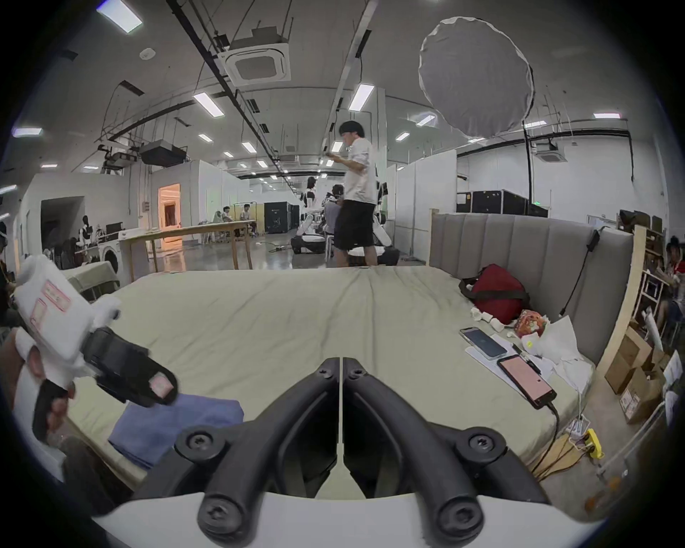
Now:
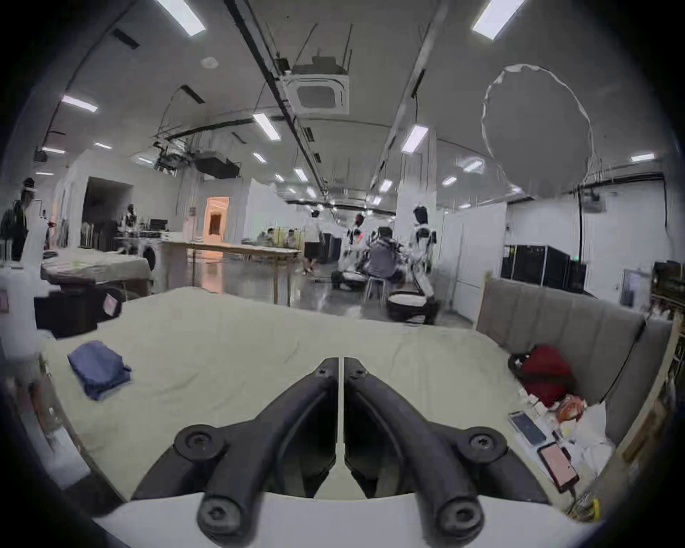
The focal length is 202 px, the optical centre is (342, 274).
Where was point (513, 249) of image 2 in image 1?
[469, 196]
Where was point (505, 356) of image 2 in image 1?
[456, 283]
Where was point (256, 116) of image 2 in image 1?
[197, 96]
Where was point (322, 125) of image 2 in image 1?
[265, 95]
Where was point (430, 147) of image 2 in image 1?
[379, 104]
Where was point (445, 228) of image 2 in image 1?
[399, 182]
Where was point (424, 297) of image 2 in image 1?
[382, 246]
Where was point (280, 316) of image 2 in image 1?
[236, 277]
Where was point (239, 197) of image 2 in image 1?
[190, 182]
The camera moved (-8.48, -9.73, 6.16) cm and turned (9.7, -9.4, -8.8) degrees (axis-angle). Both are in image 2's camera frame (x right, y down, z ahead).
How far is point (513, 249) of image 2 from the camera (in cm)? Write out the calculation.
Same point in image 1: (469, 196)
Lens distortion: too large to triangulate
Depth by eye ≈ 333.8 cm
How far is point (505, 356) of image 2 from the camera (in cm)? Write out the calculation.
Same point in image 1: (456, 283)
Lens distortion: too large to triangulate
Depth by eye ≈ 67.3 cm
